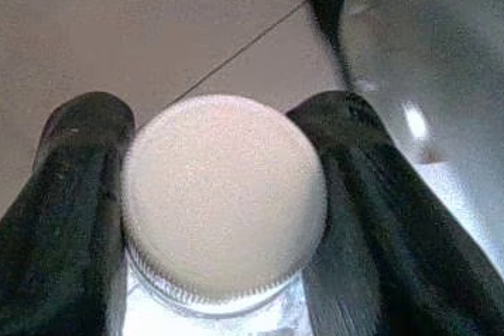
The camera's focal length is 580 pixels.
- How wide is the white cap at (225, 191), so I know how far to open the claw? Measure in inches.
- Approximately 1.0 in.
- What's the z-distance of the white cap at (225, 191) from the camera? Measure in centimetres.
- It's 7.6 cm away.
